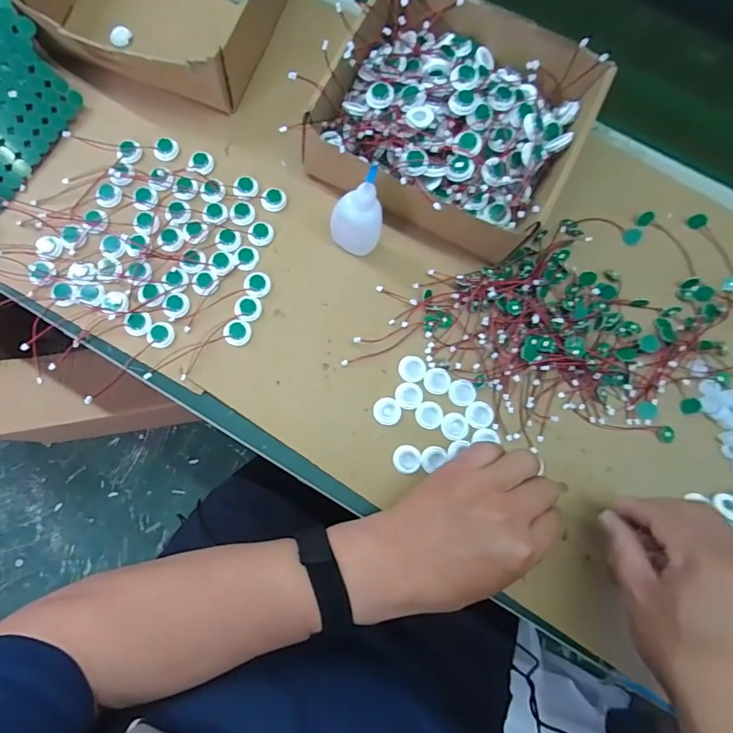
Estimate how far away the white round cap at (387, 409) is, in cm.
38.0
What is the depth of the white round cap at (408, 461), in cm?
37.2
